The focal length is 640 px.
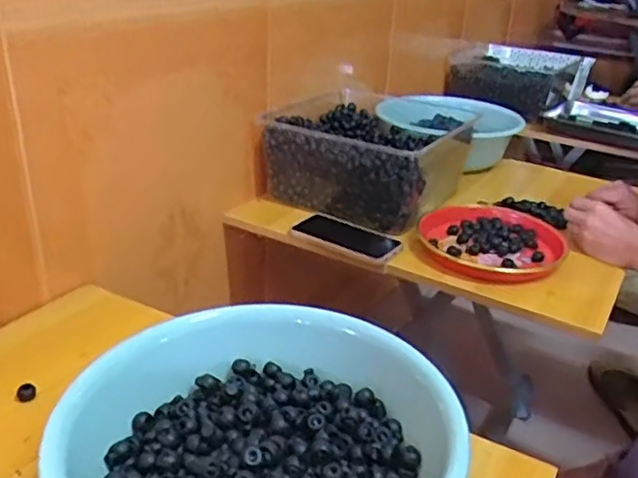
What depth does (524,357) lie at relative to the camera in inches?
60.60

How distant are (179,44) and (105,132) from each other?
15.6 cm

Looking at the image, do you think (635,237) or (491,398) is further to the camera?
(491,398)

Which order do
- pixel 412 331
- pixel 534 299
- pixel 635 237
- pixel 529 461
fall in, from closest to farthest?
pixel 529 461, pixel 534 299, pixel 635 237, pixel 412 331

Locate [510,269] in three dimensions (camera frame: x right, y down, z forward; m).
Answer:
(0.260, 0.041, 0.854)

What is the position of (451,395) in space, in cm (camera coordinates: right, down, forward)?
(10.7, 12.6, 50.8)

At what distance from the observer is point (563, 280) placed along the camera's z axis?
0.862m

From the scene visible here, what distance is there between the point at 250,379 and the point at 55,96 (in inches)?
15.11

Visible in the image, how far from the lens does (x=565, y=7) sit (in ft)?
5.336

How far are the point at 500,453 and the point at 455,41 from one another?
117.4 cm

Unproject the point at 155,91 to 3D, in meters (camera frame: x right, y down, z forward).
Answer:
(-0.209, -0.189, 0.830)

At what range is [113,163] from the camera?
810mm

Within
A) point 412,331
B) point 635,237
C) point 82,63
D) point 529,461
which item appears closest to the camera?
point 529,461

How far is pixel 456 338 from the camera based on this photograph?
1227mm

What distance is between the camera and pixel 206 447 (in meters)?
0.504

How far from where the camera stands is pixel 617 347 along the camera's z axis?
1509 mm

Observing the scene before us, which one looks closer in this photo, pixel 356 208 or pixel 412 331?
pixel 356 208

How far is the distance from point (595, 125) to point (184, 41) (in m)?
0.981

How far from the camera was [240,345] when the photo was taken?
1.998ft

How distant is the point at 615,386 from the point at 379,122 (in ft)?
2.528

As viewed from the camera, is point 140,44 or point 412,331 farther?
point 412,331

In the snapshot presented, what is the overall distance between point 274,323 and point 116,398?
15.2 cm

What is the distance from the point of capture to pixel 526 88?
4.640ft
